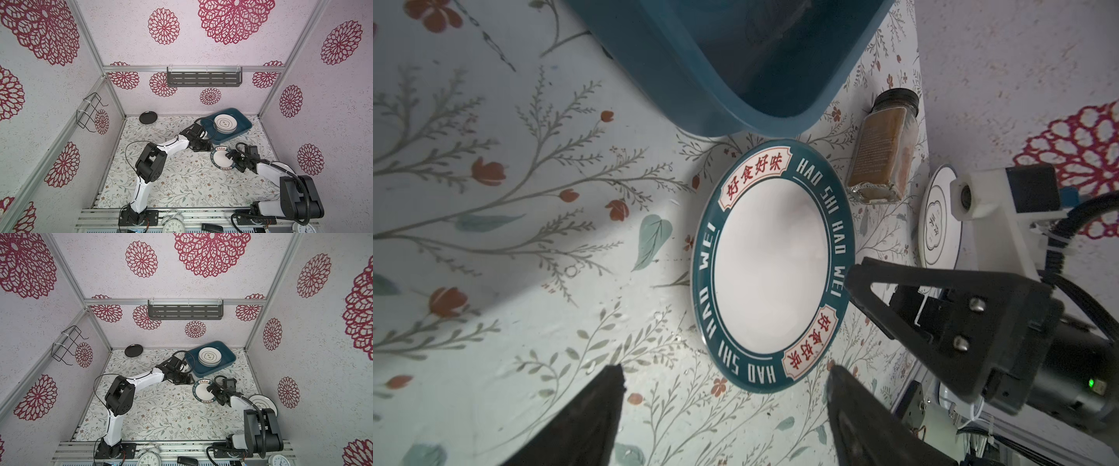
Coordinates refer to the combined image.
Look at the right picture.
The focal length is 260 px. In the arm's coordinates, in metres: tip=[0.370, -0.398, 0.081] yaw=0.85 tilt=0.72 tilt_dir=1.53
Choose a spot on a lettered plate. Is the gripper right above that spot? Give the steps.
Lettered plate: pixel (770, 266)
Where the gripper would land: (647, 317)
Gap right in the image ≈ 0.099 m
Gap up in the image ≈ 0.021 m
Image right, in the arm's axes = (cos(yaw), sin(yaw)) = (cos(0.85), sin(0.85)) = (0.660, 0.751)
Image up, in the arm's axes = (-sin(yaw), cos(yaw)) = (-0.751, 0.660)
Move = gap right × image right + gap up × image up = 0.099 × (0.660, 0.751) + 0.021 × (-0.751, 0.660) = (0.050, 0.088) m
Target = tip + move = (0.370, -0.398) + (0.050, 0.088) = (0.420, -0.310) m
Distance to move = √(0.050² + 0.088²) = 0.101 m
Lined up (within 0.02 m)? 0.101 ≥ 0.02, so no
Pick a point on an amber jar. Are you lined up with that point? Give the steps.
Amber jar: pixel (883, 154)
Where the gripper would land: (647, 317)
Gap right in the image ≈ 0.220 m
Gap up in the image ≈ 0.115 m
Image right, in the arm's axes = (cos(yaw), sin(yaw)) = (cos(0.85), sin(0.85)) = (0.660, 0.751)
Image up, in the arm's axes = (-sin(yaw), cos(yaw)) = (-0.751, 0.660)
Move = gap right × image right + gap up × image up = 0.220 × (0.660, 0.751) + 0.115 × (-0.751, 0.660) = (0.059, 0.241) m
Target = tip + move = (0.370, -0.398) + (0.059, 0.241) = (0.429, -0.157) m
Distance to move = √(0.059² + 0.241²) = 0.248 m
Lined up (within 0.02 m)? 0.248 ≥ 0.02, so no
